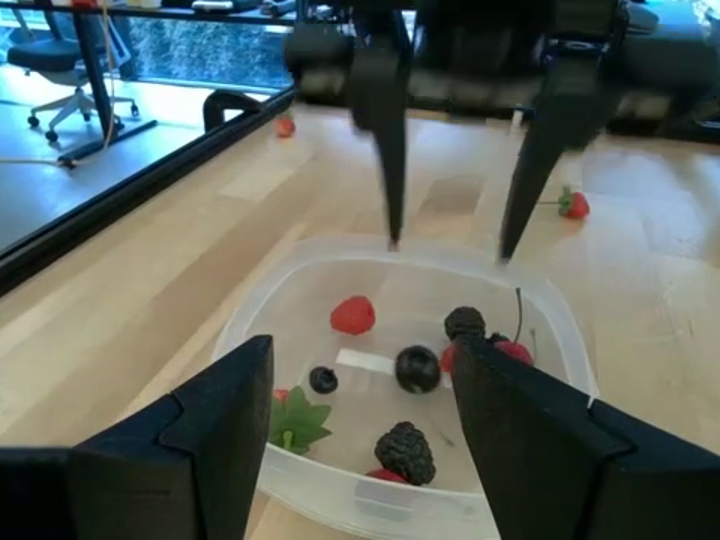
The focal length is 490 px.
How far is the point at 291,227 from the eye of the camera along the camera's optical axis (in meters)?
0.412

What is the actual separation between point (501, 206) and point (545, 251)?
0.079 meters

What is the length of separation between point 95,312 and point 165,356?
68mm

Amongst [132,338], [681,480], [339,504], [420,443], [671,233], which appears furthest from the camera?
[671,233]

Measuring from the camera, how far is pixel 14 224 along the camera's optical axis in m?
1.817

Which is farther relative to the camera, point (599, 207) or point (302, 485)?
point (599, 207)

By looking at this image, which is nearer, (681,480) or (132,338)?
(681,480)

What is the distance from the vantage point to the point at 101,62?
2.413m

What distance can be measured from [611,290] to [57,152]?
275.1 cm

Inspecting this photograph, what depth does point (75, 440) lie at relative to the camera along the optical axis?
0.744 ft

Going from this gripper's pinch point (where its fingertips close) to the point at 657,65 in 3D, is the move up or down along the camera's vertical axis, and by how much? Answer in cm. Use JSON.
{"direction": "up", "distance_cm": 10.4}

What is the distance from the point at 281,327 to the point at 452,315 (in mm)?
104

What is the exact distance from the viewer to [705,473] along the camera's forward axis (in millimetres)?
48

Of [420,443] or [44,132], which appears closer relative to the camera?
[420,443]

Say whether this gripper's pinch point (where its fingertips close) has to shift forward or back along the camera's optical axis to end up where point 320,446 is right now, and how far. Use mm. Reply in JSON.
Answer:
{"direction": "forward", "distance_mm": 122}

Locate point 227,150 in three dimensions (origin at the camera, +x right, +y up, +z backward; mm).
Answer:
(-153, 137, -549)

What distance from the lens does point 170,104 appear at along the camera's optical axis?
10.149ft

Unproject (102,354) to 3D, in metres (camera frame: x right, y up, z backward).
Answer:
(-0.152, -0.050, -0.274)

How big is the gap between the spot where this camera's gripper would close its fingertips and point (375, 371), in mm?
170

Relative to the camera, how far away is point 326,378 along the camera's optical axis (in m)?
0.263

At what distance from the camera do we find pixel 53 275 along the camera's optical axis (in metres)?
0.335

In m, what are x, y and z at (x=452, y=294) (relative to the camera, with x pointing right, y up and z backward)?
(0.057, -0.016, -0.310)

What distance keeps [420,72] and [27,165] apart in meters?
2.655

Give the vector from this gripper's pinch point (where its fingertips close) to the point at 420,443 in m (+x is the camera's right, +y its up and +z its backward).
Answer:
(0.025, -0.056, -0.106)

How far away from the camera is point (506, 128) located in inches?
25.66

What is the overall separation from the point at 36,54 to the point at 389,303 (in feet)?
9.604

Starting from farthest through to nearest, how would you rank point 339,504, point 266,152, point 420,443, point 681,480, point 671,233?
point 266,152 → point 671,233 → point 420,443 → point 339,504 → point 681,480
